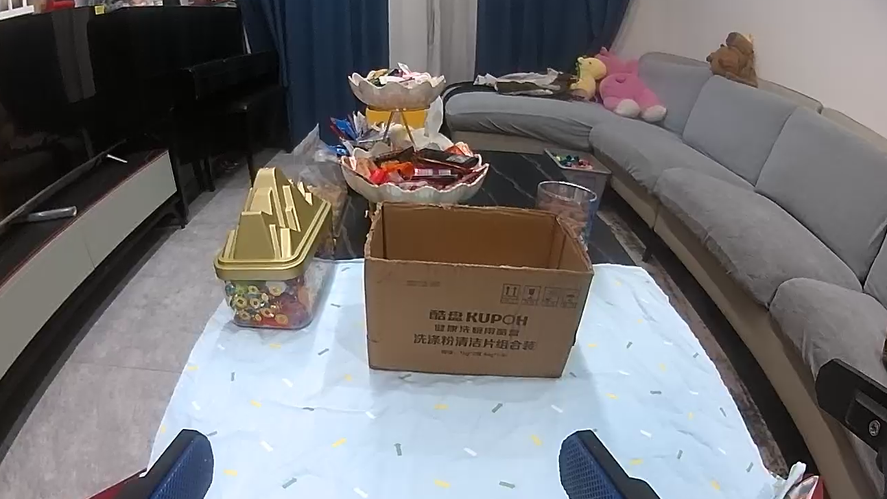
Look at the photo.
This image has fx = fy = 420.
Q: Suppose the picture is rotated 270 degrees counterclockwise. Is the gold lid then in the bottom or top half?
A: top
Q: From which side should air be blown at the gold lid to move it away from the photo's middle, left or right?
A: right
